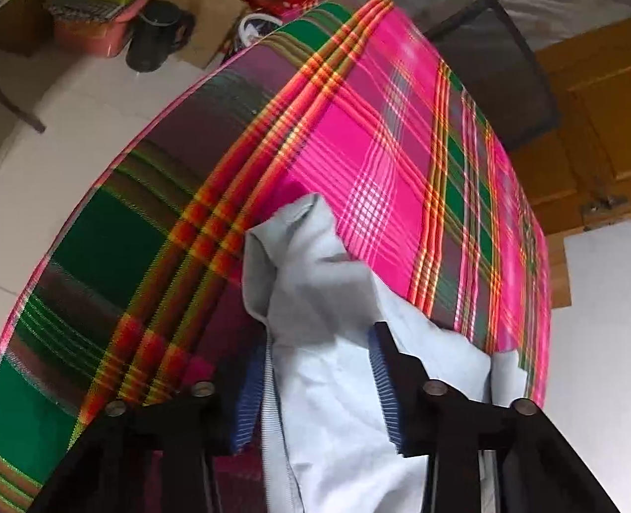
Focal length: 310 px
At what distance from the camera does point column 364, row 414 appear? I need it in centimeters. 13.3
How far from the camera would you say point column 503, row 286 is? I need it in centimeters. 32.2
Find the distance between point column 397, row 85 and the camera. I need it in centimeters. 25.5
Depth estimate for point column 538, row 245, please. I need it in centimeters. 54.3
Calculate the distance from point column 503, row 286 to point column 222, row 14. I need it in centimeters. 99.2
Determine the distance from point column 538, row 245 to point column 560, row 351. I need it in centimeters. 66.1
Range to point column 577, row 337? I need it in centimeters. 80.4
